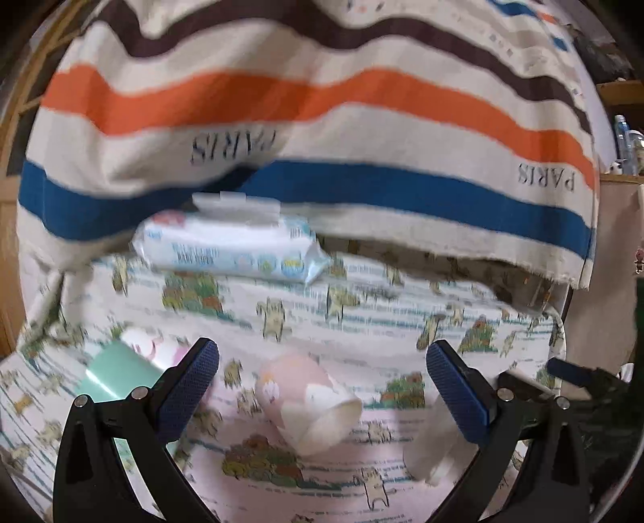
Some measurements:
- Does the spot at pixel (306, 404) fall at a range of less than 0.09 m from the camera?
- No
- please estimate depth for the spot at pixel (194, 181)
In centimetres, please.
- Approximately 25.4 cm.
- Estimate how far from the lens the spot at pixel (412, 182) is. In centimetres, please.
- The depth is 30.9 cm.
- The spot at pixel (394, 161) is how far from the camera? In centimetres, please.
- The camera is 30.0 cm from the spot at pixel (394, 161).
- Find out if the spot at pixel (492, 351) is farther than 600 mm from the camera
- No
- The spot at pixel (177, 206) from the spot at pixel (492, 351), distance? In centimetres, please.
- Close to 52.2 cm.
